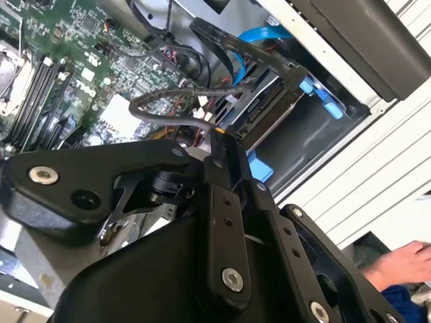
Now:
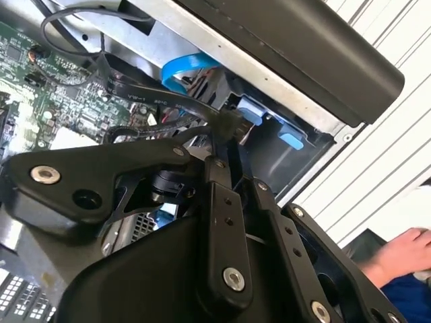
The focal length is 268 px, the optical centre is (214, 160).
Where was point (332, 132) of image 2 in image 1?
[369, 104]
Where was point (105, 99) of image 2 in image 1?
[159, 72]
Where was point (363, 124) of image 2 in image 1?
[396, 100]
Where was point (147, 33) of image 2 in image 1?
[219, 12]
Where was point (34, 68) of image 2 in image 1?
[102, 39]
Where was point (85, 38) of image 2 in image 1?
[151, 17]
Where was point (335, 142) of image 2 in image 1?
[370, 114]
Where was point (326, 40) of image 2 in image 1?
[376, 24]
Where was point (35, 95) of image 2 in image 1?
[98, 63]
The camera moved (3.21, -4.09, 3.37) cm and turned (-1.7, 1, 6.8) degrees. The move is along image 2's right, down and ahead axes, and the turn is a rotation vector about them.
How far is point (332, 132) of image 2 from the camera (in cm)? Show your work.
Same point in image 1: (369, 104)
Lens distortion: small
With the camera's turn undone = (369, 104) rotated by (1.7, -1, -6.8) degrees = (356, 79)
Disparity in y = 79 − 132 = -53 px
Pixels from centre = 79 − 160 = -81 px
Depth = (focal length × move down − pixels from centre × move ahead) / disparity = (268 × (-4.09) − (-81) × 3.37) / (-53) = (-1096.12 − (-272.97)) / (-53) = -823.15 / (-53) = 15.5 cm
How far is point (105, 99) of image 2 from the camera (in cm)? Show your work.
Same point in image 1: (159, 72)
Lens distortion: small
With the camera's turn undone = (159, 72) rotated by (1.7, -1, -6.8) degrees = (143, 70)
Disparity in x = 143 − 105 = 38 px
Pixels from centre = 143 − 214 = -71 px
Depth = (focal length × move right − pixels from centre × move ahead) / disparity = (268 × 3.21 − (-71) × 3.37) / 38 = (860.28 − (-239.27)) / 38 = 1099.55 / 38 = 28.9 cm
